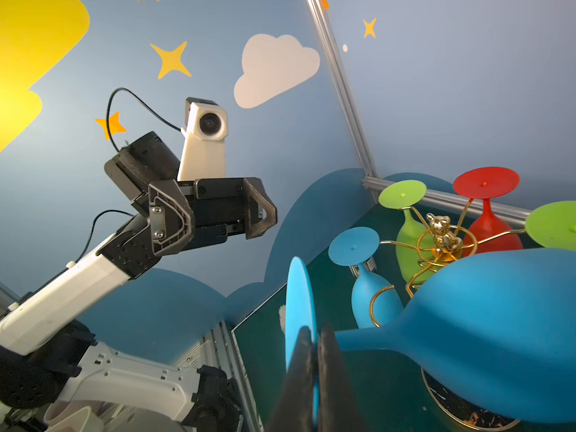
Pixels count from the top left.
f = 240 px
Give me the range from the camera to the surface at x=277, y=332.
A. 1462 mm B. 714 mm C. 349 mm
B
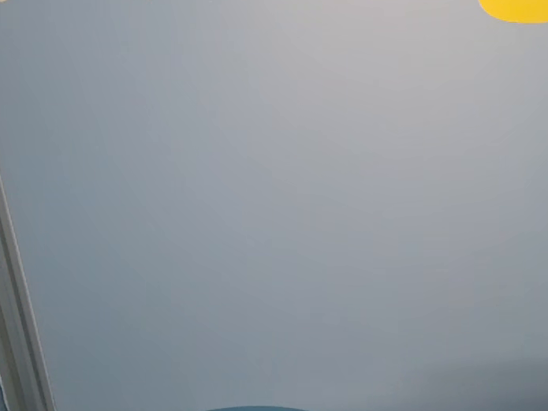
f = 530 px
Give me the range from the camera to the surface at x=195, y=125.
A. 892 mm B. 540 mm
B
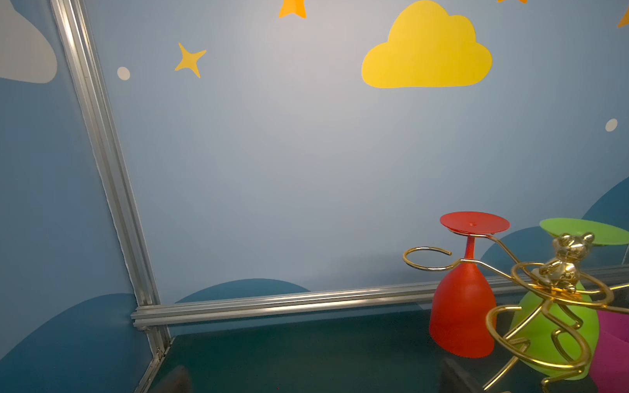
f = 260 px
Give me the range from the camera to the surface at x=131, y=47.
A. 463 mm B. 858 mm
A
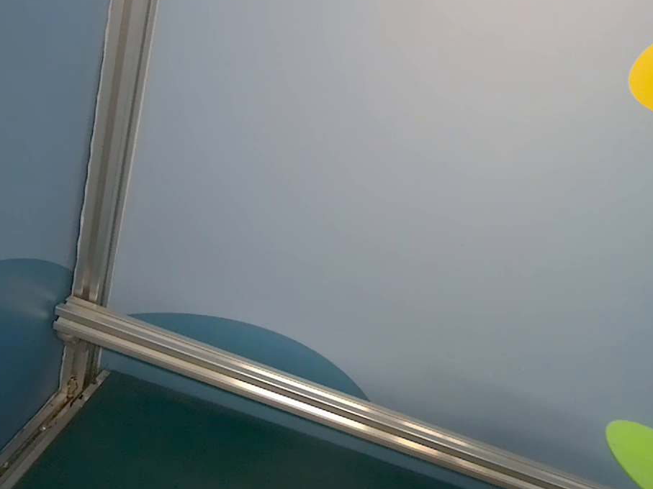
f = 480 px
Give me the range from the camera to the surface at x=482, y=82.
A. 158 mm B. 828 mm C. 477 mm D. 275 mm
C
